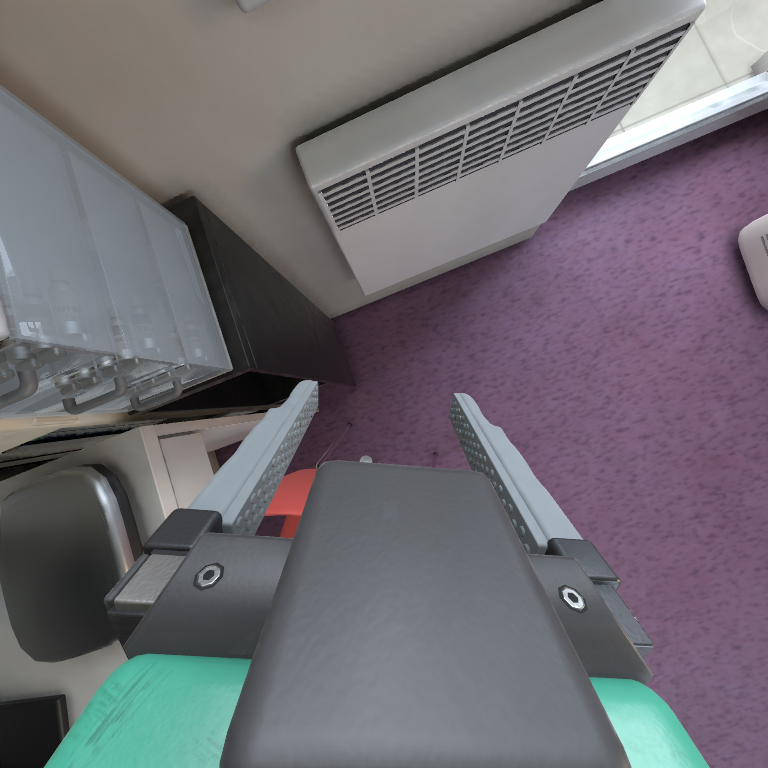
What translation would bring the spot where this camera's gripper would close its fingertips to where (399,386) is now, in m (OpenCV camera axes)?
(0.065, 0.001, 1.000)

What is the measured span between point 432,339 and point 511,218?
517 mm

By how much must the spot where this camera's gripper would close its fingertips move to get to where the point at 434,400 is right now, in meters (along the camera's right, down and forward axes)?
(0.210, 0.060, 0.981)

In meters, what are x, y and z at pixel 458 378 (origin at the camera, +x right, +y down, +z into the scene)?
(0.309, -0.023, 1.142)

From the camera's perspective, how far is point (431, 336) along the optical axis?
3.814ft

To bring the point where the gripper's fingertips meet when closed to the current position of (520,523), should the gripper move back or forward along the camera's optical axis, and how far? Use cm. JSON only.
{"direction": "back", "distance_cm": 8.5}

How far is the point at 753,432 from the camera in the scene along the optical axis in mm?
1013

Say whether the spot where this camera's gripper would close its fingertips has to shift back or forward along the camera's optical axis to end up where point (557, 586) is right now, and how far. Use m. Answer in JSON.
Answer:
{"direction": "back", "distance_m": 0.115}

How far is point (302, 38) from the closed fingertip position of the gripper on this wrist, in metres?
0.465

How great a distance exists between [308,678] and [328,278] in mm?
948

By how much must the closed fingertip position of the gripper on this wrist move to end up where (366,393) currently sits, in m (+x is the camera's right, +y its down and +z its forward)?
(-0.076, 0.031, 1.015)

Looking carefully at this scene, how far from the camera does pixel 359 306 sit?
1196mm

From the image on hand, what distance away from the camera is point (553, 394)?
1097 millimetres

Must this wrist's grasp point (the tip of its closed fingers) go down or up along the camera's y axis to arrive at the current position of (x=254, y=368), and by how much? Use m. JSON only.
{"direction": "up", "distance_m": 0.034}

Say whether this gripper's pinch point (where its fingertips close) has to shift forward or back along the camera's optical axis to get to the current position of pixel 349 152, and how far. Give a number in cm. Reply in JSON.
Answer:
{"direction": "forward", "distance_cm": 24.7}

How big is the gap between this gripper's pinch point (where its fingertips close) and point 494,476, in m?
0.081

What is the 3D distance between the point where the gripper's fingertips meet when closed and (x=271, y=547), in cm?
11.8

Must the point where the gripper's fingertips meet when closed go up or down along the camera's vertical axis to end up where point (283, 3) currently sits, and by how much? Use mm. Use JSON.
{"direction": "up", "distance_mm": 423}

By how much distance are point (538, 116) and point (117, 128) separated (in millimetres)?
604

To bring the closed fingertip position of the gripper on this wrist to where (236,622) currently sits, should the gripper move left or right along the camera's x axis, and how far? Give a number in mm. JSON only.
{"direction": "left", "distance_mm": 24}
